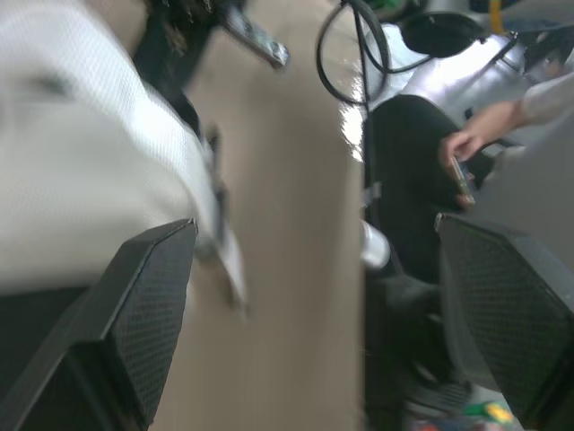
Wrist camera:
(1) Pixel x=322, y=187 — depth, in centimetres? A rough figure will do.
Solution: 28 cm.
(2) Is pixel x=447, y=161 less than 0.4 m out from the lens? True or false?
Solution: False.
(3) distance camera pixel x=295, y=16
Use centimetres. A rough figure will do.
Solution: I'd estimate 40 cm.
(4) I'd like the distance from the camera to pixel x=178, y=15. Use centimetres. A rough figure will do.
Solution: Estimated at 19 cm.
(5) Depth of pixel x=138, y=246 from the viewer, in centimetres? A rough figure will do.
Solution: That's 7 cm.
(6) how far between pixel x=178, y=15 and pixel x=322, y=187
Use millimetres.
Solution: Estimated: 151 mm.
